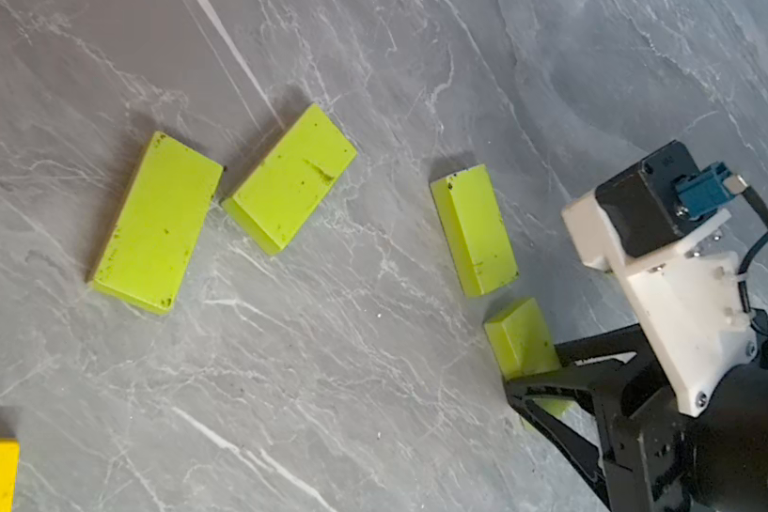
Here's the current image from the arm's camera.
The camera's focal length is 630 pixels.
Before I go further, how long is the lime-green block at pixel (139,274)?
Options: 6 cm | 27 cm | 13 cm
6 cm

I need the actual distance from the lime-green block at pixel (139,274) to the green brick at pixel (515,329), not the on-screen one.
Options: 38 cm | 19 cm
19 cm

